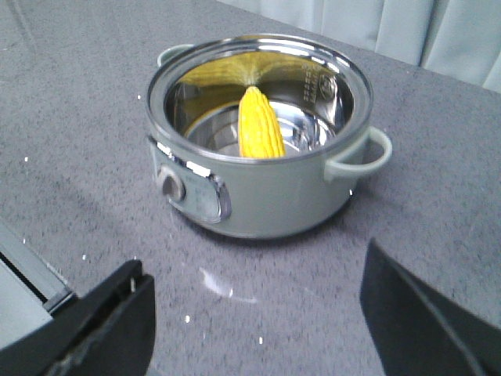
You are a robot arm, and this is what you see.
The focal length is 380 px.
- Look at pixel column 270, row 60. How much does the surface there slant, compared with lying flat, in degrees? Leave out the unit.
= 77
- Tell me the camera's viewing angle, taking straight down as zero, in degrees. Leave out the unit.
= 42
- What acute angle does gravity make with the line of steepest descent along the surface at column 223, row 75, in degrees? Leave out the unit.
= 9
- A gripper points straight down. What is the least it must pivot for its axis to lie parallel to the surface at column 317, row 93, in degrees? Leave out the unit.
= 6
